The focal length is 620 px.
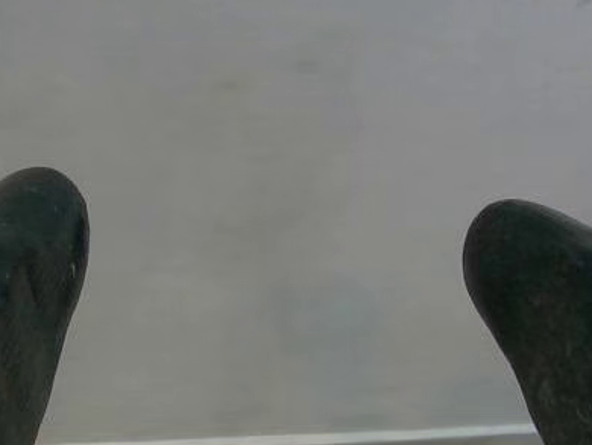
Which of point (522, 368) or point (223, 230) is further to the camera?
point (223, 230)

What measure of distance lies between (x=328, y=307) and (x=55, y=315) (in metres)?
0.78

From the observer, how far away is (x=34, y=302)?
0.07m

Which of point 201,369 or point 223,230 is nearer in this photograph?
point 223,230

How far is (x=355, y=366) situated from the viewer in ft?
3.07

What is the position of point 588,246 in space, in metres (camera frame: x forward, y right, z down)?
(0.083, 0.038, 0.003)

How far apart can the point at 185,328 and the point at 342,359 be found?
243 mm

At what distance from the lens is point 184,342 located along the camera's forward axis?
827 mm

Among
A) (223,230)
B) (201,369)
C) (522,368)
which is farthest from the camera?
(201,369)

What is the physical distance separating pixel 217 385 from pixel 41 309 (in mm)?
842

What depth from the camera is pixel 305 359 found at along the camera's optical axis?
35.50 inches

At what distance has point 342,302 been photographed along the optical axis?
0.86 meters

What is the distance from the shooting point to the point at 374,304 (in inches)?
34.32

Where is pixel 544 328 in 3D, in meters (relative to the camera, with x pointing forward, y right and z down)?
(0.085, 0.033, 0.014)

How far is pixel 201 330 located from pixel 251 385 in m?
0.14

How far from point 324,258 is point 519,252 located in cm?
71.6

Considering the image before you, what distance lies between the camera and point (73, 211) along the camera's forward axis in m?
0.09

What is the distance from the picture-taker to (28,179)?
0.303 ft

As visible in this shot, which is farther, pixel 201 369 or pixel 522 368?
pixel 201 369

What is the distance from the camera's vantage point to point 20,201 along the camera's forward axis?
0.08m

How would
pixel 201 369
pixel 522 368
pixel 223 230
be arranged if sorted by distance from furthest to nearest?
pixel 201 369 → pixel 223 230 → pixel 522 368

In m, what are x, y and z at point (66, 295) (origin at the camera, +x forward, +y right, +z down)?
(0.088, -0.033, 0.011)
